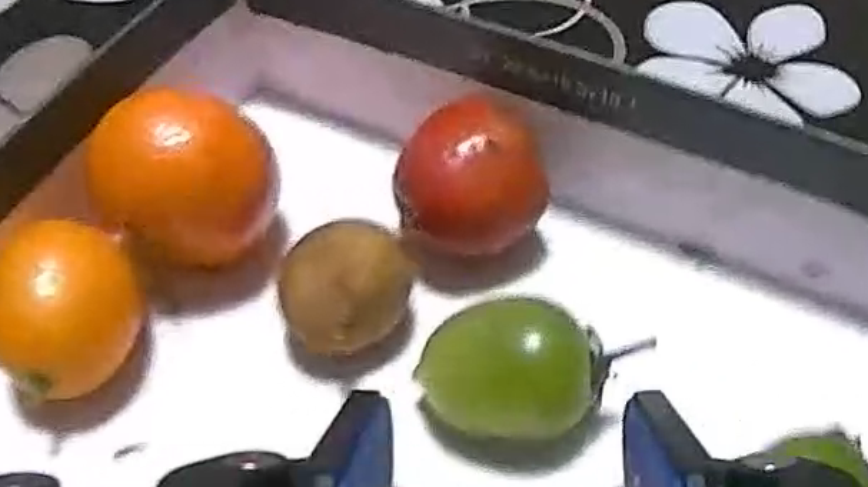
Input: If you cut out the green fruit at 508,373 and the brown fruit at 348,287 and pasted them in a row reversing their left-to-right order, which would be leftmost, the brown fruit at 348,287 or the green fruit at 508,373?
Output: The green fruit
Input: Would moving the brown fruit at 348,287 a bit to the right, as the camera sees it, bring it sideways closer to the green fruit at 508,373?
Output: Yes
